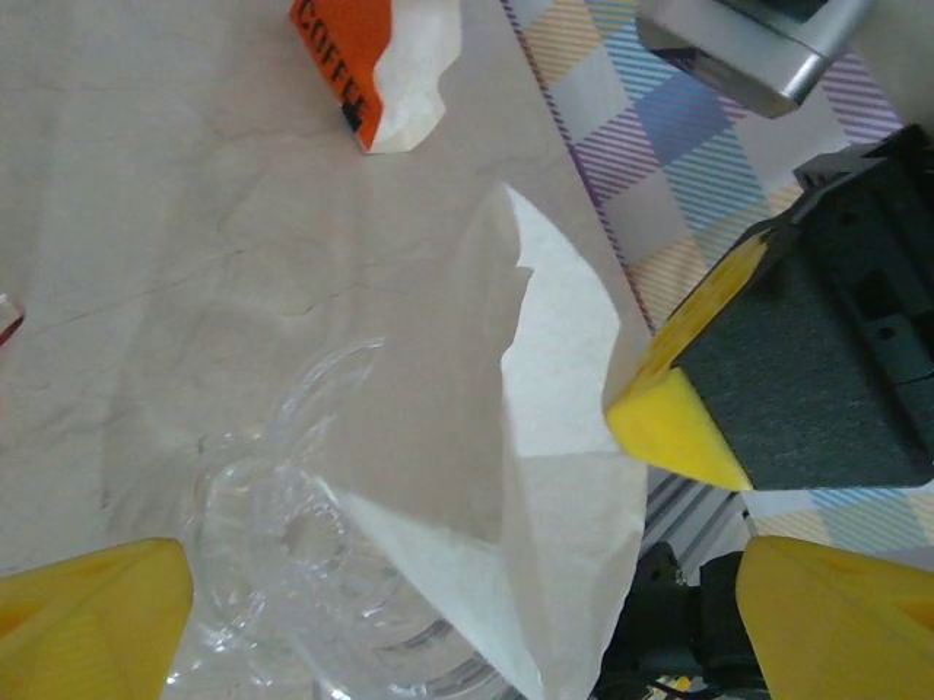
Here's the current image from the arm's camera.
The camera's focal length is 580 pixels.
If my eyes are on the dripper located at (278, 538) and I'm where the camera is, should I glance right or left to spot the filter located at (569, 438)?
=> Right.
Trimming the picture strip by strip from its bottom, does the orange-and-white coffee packet located at (356, 59) survive longer than the filter located at (569, 438)?
=> Yes.
If the photo were flipped upside down, which of the orange-and-white coffee packet located at (356, 59) or the filter located at (569, 438) would end up nearer the bottom edge?
=> The orange-and-white coffee packet.
The gripper is over the filter located at (569, 438) and must go to the dripper located at (278, 538). Which way across the image should it move, left or right?
=> Left.
If the filter located at (569, 438) gets picked up only if it is not farther from the camera than the dripper located at (278, 538), does the filter located at (569, 438) get picked up?
=> Yes.
Is `depth(the filter located at (569, 438)) - depth(the dripper located at (278, 538))` positive or negative?
=> Negative.
